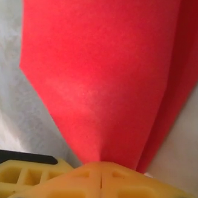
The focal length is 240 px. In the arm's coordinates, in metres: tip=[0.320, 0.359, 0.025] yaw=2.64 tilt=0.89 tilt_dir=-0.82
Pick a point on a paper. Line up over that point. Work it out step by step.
Paper: at (113, 56)
Going straight down, the gripper lands at: (128, 161)
Offset right in the picture: about 0.005 m, after correcting for the viewing angle (in raw pixels, the point is left of the landing spot)
Offset up in the picture: about 0.046 m
Picture right, in the arm's axes = (cos(yaw), sin(yaw)) = (cos(2.64), sin(2.64)) = (-0.877, 0.481)
Picture up, in the arm's axes = (-sin(yaw), cos(yaw)) = (-0.481, -0.877)
Move = offset right * picture right + offset up * picture up = 0.005 * (-0.877, 0.481) + 0.046 * (-0.481, -0.877) = (-0.027, -0.038) m
New position = tip + move = (0.320, 0.359) + (-0.027, -0.038) = (0.293, 0.321) m
Distance to move = sqrt((-0.027)^2 + (-0.038)^2) = 0.047 m
Lined up to begin with (within 0.02 m)? 0.047 >= 0.02, so no
